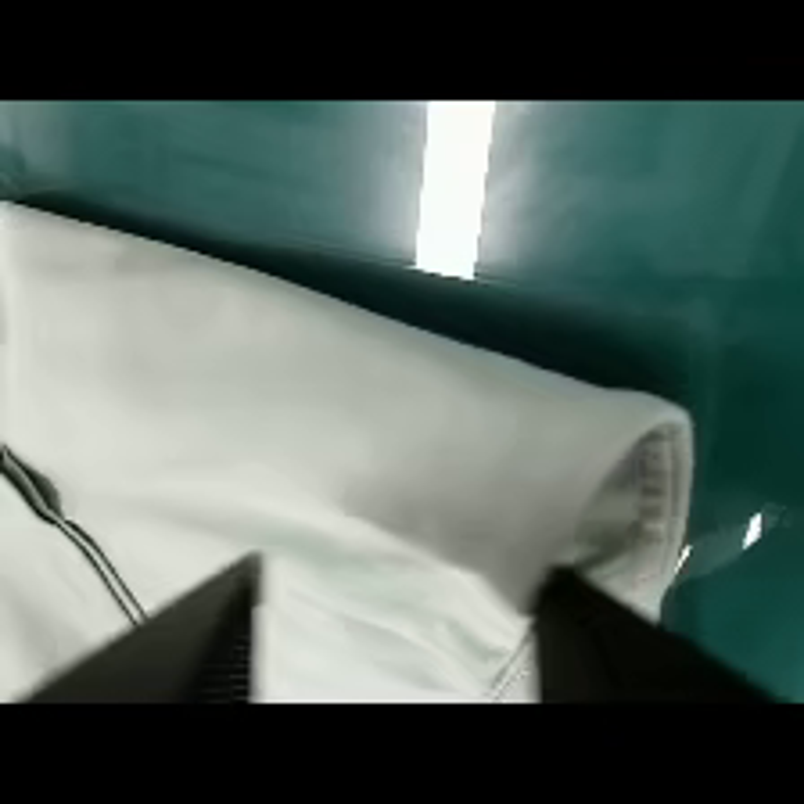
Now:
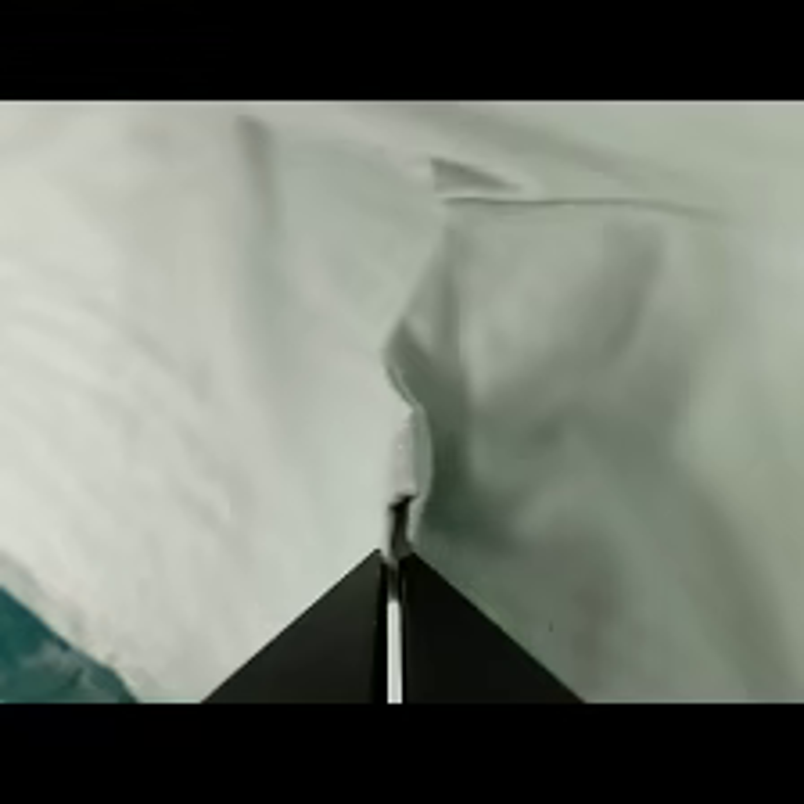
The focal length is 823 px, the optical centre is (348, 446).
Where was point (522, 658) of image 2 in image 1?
on the gripper
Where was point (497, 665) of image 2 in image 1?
on the gripper
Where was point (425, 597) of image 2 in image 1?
on the gripper
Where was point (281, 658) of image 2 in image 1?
on the gripper
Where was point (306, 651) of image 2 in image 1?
on the gripper
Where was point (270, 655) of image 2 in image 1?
on the gripper
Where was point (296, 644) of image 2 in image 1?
on the gripper
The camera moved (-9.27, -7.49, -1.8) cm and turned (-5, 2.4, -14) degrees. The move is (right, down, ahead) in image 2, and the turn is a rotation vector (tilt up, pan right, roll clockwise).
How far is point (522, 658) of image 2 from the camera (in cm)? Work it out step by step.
Same point in image 1: it moves with the camera, so can't triangulate
Depth ≈ 11.7 cm
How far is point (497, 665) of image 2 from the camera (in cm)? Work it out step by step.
Same point in image 1: it moves with the camera, so can't triangulate
Depth ≈ 11.4 cm
